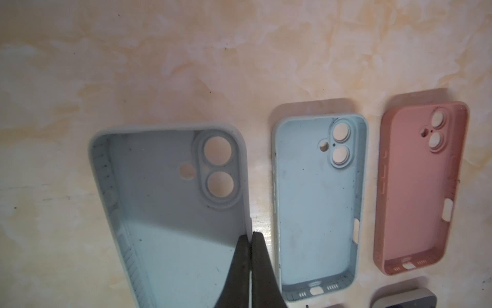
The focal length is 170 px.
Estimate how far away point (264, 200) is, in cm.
14.3
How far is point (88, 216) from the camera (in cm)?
12.1
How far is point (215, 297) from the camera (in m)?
0.13
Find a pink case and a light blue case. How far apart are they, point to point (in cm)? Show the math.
Pink case: pixel (417, 175), depth ≈ 16.3 cm
Light blue case: pixel (318, 188), depth ≈ 14.8 cm
Difference across the image ≈ 10.1 cm
Depth difference = 16.3 - 14.8 = 1.5 cm
Straight-line distance = √(difference across the image² + depth difference²) = √(10.1² + 1.5²) = 10.2 cm
